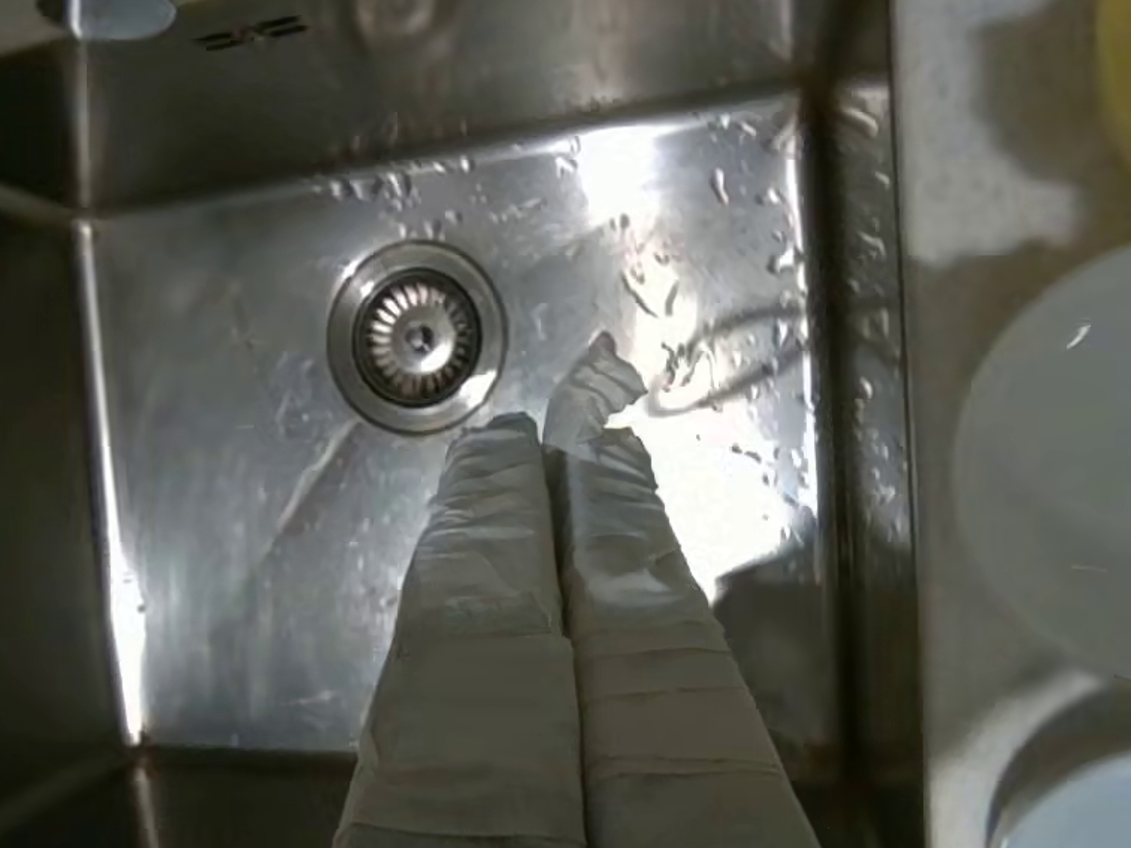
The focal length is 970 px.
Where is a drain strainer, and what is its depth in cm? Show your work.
Location: (416, 332)
Edges: (416, 244), (416, 432)
Apparent size = 432 - 244 = 188 px
Real size ≈ 11.6 cm
Distance from the camera = focal length × real size / apparent size = 970 × 11.6 / 188 = 59.9 cm
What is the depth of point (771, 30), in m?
0.440
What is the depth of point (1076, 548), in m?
0.295
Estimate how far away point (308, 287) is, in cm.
62.2
